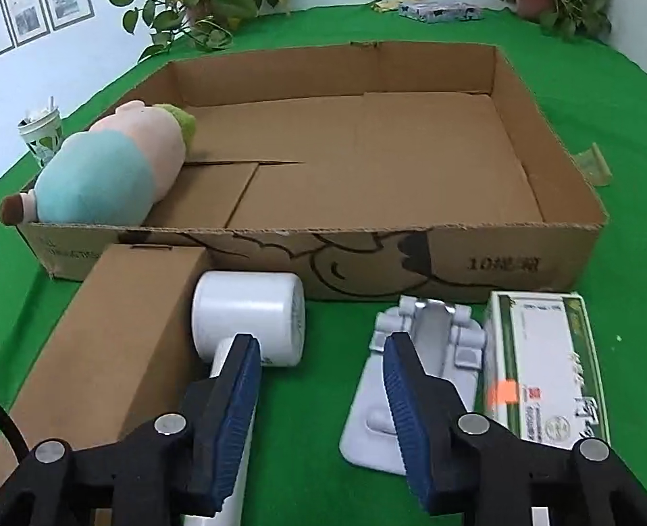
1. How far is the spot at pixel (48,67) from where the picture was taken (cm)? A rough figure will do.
Close to 132 cm.
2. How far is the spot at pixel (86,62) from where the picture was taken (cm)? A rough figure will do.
Close to 130 cm.
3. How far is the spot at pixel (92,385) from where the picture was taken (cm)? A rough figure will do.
Close to 17 cm.
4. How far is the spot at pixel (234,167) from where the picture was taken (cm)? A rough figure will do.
Close to 40 cm.
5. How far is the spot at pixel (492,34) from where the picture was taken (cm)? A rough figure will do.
Close to 74 cm.
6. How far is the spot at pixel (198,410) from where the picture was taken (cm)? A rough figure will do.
Close to 9 cm.
